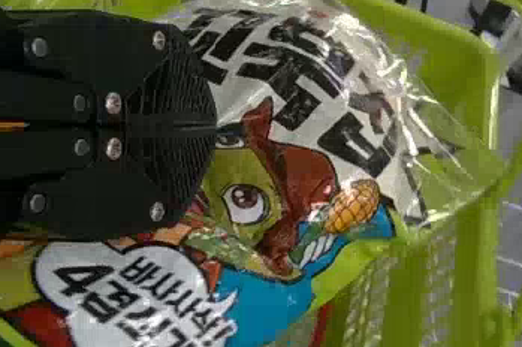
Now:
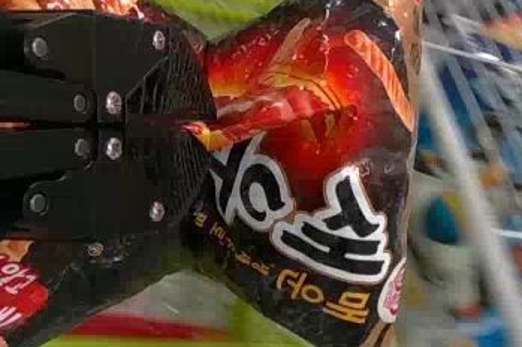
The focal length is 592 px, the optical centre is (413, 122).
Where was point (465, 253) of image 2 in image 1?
out of view
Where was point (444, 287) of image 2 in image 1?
out of view
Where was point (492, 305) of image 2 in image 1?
out of view
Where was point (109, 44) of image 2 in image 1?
on the gripper
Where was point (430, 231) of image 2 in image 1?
out of view
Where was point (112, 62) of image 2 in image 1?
on the gripper
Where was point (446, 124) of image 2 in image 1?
out of view
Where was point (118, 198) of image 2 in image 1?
on the gripper
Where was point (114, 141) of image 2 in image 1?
on the gripper
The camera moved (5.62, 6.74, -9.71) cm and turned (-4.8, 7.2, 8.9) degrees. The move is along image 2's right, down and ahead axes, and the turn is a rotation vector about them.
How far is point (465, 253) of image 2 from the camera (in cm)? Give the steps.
In image 1: out of view, so can't triangulate
Depth ≈ 49.7 cm
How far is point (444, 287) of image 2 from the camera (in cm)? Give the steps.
In image 1: out of view, so can't triangulate
Depth ≈ 50.1 cm
